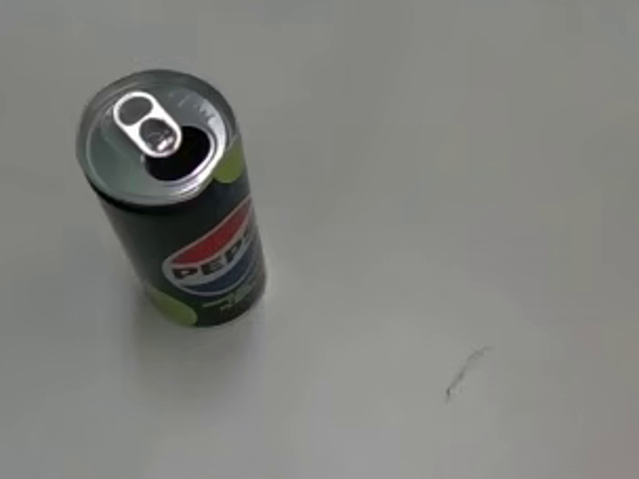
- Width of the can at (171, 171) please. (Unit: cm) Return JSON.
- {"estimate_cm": 4.9}
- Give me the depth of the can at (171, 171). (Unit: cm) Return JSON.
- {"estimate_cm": 26.1}
